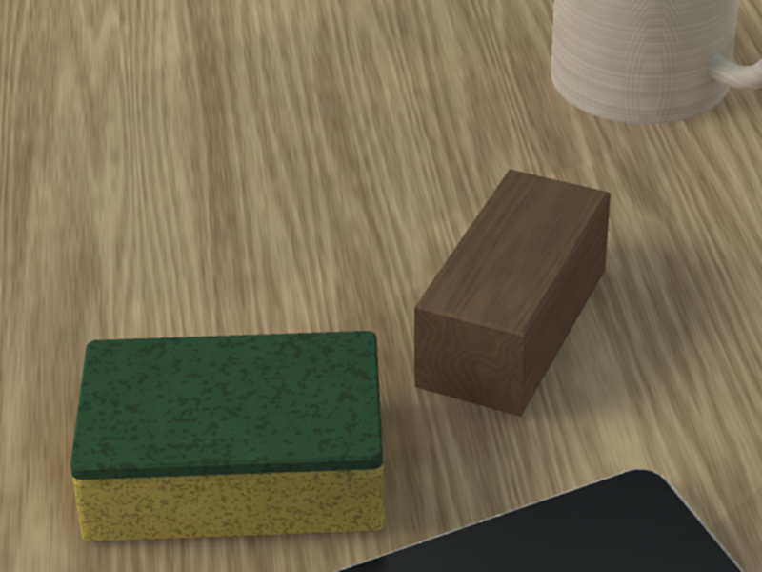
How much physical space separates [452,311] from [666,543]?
0.11 metres

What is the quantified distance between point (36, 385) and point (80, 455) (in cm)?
8.6

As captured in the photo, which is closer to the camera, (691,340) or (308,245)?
(691,340)

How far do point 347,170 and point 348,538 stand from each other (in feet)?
0.69

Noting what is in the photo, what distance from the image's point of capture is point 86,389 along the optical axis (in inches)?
24.63

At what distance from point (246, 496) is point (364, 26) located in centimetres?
33.1

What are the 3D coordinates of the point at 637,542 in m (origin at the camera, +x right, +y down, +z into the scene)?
(0.081, 0.081, 0.603)

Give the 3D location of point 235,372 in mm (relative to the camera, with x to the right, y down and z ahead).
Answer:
(-48, 29, 631)

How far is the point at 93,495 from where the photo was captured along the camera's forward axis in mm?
603

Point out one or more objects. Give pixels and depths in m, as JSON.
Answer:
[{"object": "block", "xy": [511, 292], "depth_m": 0.657}]

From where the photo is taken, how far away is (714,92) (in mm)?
813

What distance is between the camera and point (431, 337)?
2.157 ft

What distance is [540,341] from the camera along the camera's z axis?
661 millimetres

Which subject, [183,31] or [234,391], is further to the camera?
[183,31]

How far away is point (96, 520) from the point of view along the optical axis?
61.0 centimetres

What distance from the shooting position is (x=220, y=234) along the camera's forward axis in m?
0.75

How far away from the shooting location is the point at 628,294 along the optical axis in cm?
71.7

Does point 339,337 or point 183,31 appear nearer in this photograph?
point 339,337
